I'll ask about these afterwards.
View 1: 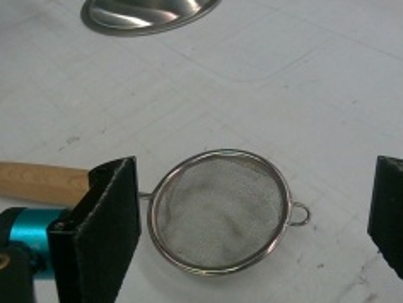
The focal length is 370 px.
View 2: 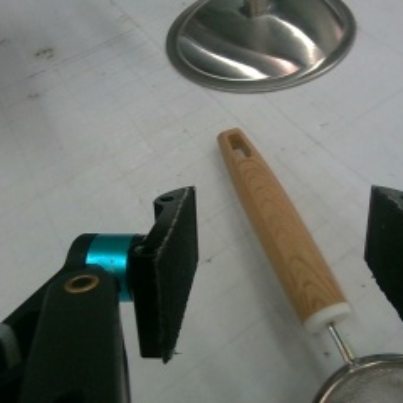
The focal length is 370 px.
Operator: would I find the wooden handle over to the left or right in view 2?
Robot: right
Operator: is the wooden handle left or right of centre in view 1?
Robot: left
